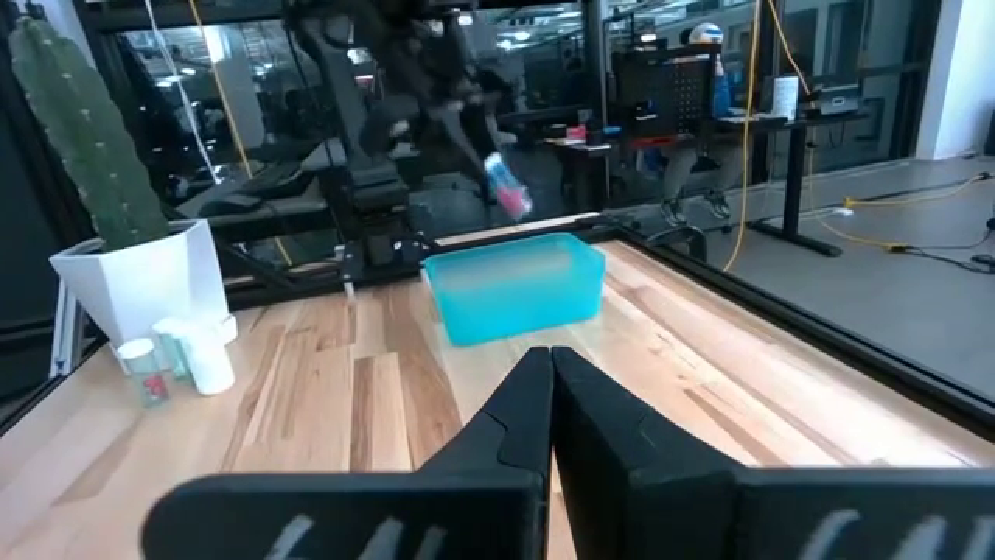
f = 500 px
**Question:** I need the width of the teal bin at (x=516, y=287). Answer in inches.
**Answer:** Roughly 6.9 in.

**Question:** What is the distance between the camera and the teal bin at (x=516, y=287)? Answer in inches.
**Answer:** Roughly 19.9 in.

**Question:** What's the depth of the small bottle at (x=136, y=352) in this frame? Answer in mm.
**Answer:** Roughly 443 mm.

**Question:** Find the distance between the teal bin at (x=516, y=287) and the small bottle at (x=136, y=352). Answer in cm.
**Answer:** Roughly 35.2 cm.

